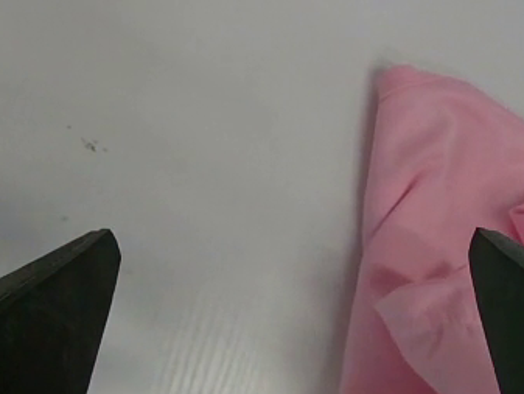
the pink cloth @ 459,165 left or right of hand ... right
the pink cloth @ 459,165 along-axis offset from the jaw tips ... 14 cm
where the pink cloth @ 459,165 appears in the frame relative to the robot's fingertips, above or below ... above
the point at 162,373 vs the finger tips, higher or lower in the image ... lower
